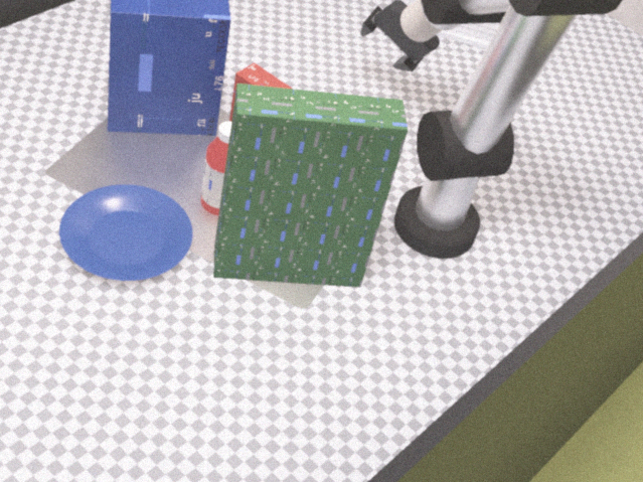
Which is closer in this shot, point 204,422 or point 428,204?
point 204,422

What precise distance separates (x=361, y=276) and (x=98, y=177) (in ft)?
1.333

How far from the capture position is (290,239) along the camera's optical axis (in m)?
1.335

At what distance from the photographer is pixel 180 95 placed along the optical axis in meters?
1.507

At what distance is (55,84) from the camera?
62.81 inches

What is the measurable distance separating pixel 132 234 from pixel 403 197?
1.290ft

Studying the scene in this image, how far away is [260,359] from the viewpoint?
4.284 ft

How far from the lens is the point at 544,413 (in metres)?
1.549

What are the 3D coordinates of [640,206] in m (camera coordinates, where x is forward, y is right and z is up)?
(1.632, 0.509, 0.055)

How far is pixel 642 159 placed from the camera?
5.627 ft

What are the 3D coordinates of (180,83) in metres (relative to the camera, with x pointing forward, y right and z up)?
(1.490, -0.204, 0.229)

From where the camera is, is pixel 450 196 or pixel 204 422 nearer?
pixel 204 422

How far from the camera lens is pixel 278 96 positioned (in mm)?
1207

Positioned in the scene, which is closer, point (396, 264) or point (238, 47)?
point (396, 264)

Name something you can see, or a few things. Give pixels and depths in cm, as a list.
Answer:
- plate (126,232): 140.7 cm
- box (305,184): 126.3 cm

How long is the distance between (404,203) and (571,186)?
12.42 inches

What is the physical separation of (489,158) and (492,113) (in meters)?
0.098

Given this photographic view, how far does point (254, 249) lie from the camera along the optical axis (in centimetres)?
134.5
